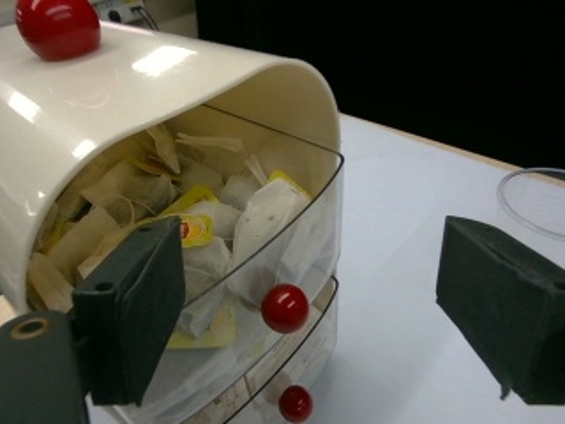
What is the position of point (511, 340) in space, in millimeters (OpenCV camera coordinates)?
(44, 25, 73)

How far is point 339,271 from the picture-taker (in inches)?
12.92

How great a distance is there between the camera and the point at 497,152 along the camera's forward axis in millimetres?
1055

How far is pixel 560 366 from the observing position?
0.067 meters

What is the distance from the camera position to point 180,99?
104 millimetres

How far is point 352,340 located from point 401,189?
189mm

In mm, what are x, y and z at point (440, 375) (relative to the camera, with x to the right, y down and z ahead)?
(104, 108, 252)

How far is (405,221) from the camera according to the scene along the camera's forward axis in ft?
1.210

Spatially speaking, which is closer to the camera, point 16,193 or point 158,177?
point 16,193

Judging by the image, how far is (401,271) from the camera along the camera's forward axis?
323mm

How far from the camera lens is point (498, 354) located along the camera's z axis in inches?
3.03

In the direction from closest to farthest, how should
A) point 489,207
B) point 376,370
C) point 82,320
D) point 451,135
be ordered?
point 82,320, point 376,370, point 489,207, point 451,135

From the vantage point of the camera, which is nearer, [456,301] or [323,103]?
[456,301]

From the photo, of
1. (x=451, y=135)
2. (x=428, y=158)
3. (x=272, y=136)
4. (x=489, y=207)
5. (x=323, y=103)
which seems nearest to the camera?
(x=323, y=103)

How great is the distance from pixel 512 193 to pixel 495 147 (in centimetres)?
91.4

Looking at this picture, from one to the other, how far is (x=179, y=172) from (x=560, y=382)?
0.164 meters

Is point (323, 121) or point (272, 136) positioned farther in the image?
point (272, 136)

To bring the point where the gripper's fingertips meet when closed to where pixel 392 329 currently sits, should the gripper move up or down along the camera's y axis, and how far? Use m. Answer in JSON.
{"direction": "down", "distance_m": 0.079}

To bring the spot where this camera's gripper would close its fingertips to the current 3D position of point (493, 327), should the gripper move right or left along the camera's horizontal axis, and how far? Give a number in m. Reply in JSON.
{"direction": "right", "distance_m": 0.034}

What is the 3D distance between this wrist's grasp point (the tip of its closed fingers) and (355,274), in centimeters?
22.1

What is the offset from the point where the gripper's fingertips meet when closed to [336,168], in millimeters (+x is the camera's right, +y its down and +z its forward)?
(14, -26, 52)

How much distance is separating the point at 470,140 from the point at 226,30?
0.940 meters

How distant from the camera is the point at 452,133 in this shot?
1.124 metres

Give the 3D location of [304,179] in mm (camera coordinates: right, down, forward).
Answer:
(10, -15, 181)

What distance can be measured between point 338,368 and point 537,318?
214mm

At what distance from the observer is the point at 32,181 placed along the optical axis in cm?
9.1

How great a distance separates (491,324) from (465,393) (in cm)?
20.1
